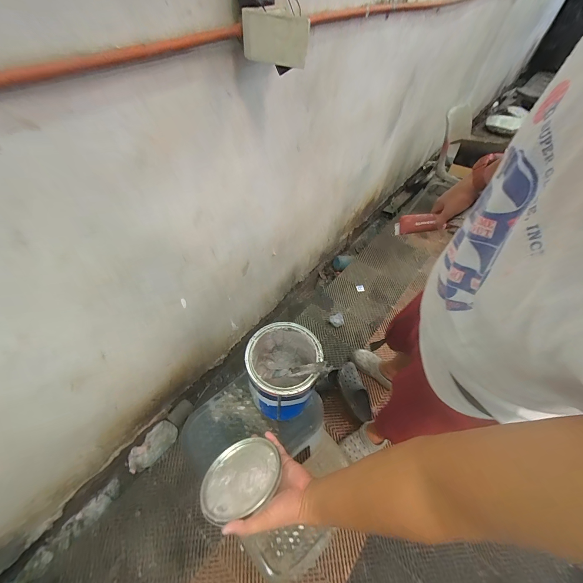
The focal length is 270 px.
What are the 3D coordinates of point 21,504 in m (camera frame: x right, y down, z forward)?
(-0.868, 0.686, 0.857)

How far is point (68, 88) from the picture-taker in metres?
0.435

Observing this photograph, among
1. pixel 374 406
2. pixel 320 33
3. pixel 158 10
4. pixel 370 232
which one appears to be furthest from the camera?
pixel 370 232

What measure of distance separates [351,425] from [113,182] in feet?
4.140

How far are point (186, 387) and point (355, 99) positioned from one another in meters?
1.531

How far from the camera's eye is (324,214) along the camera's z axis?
1.550m

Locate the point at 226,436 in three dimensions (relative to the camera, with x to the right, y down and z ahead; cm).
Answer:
(-15.8, 35.3, 65.1)

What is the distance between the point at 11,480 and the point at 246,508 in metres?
0.836

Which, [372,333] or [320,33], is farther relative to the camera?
[372,333]

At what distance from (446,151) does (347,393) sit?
67.65 inches

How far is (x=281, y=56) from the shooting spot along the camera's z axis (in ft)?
1.892

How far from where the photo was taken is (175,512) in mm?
1020

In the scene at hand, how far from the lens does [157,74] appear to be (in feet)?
1.752

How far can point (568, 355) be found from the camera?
0.181 m

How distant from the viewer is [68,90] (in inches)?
17.20

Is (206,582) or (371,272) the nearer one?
(206,582)

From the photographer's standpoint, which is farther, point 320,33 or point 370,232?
point 370,232

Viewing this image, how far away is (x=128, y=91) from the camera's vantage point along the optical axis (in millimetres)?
507

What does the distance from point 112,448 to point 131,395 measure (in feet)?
0.959

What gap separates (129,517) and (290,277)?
127.8 centimetres

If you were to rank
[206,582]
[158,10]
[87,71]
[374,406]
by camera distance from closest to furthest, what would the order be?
[87,71]
[158,10]
[206,582]
[374,406]

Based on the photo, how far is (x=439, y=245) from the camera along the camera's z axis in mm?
1892

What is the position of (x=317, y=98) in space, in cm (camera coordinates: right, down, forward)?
(9.3, -69.5, 95.7)
